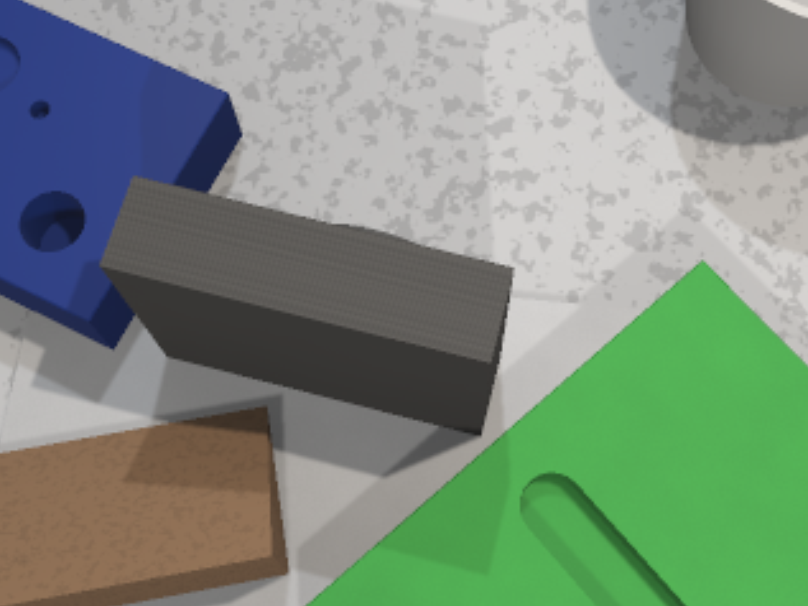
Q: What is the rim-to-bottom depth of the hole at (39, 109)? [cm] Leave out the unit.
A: 0.7
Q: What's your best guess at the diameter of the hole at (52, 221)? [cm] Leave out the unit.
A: 1.8
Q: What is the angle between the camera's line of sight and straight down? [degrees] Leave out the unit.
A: 17
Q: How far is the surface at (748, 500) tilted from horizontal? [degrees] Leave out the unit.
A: 0
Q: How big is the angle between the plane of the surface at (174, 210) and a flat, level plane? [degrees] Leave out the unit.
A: 0
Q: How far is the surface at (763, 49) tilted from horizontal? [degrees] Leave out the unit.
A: 80
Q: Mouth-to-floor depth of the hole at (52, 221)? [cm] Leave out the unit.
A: 2.0
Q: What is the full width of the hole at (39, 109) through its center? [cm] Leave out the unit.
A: 0.6
